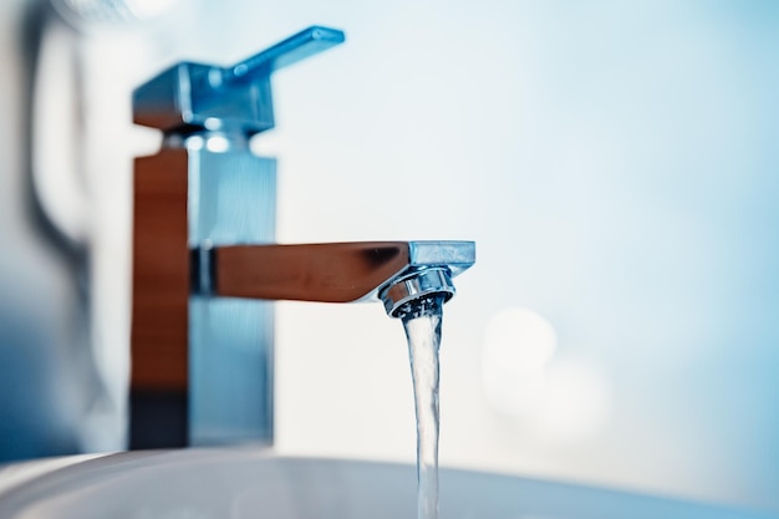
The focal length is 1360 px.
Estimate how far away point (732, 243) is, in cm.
57.0
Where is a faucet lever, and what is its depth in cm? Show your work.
Position in the image: (225, 88)
Opposite edges: (136, 121), (342, 41)
Size in the image = sqrt((342 - 136)**2 + (121 - 41)**2) = 221 px
Real size ~ 9.0 cm
Distance from the camera = focal length * real size / size in the image = 1360 * 9.0 / 221 = 55.4 cm
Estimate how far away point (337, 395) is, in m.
0.647
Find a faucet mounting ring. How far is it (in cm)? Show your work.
Position in the image: (417, 288)
Opposite edges: (382, 300), (451, 275)
Size in the image = sqrt((451 - 382)**2 + (300 - 275)**2) = 73 px
Real size ~ 2.5 cm
Distance from the camera = focal length * real size / size in the image = 1360 * 2.5 / 73 = 46.6 cm
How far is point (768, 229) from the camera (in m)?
0.562
